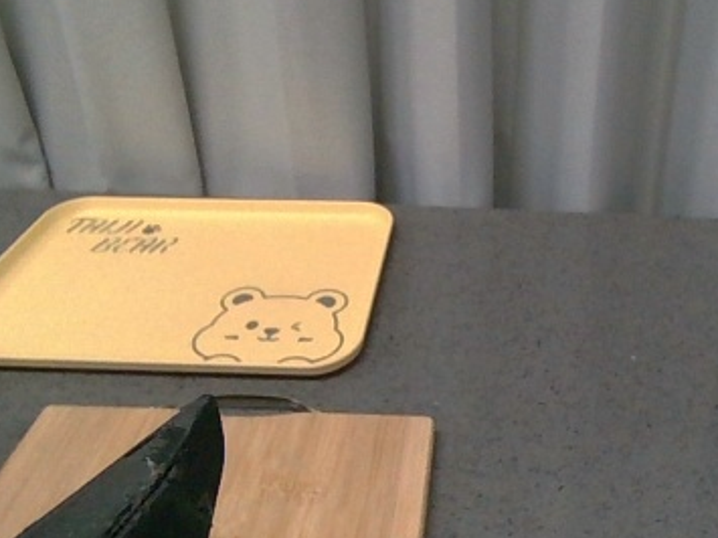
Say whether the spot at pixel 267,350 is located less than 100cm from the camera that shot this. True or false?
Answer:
true
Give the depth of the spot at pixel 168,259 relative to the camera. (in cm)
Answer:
Close to 69.0cm.
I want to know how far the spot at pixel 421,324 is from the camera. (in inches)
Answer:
The camera is 23.2in from the spot at pixel 421,324.
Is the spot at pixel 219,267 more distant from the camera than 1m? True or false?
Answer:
false
